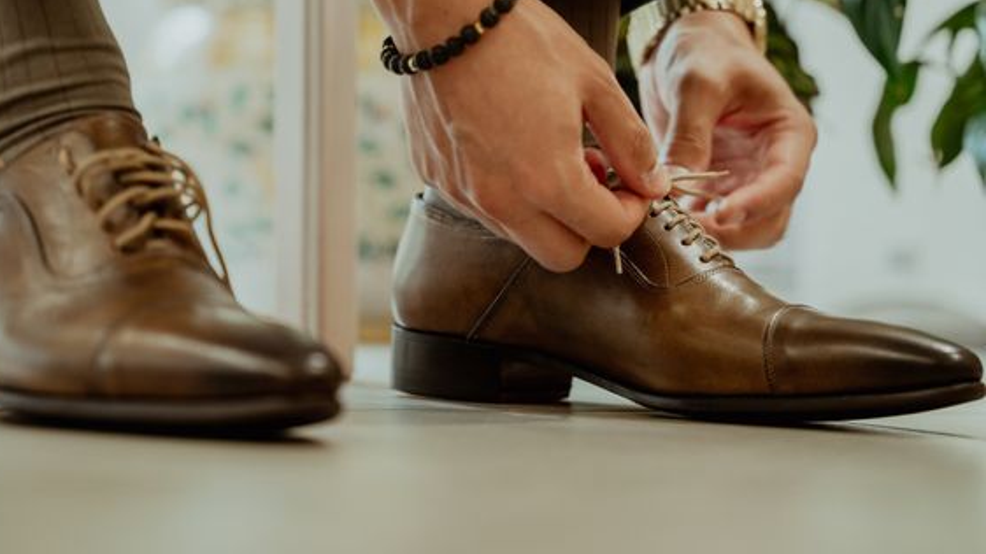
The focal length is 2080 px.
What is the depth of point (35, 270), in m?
0.992
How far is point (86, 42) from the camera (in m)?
1.058
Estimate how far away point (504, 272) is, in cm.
124.3
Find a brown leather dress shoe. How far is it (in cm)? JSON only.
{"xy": [99, 297], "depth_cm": 95.8}
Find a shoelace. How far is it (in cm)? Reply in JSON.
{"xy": [137, 191], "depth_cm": 99.7}
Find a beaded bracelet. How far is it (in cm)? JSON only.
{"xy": [457, 37], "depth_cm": 108.2}
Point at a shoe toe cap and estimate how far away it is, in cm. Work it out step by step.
Pixel: (213, 356)
Opposite edges: (99, 353), (337, 363)
Size in pixels = √((337 - 99)² + (363 - 353)²) = 238 px
Physical size ≈ 10.5 cm
Distance = focal length · physical size / size in pixels = 2080 · 10.5 / 238 = 91.8 cm
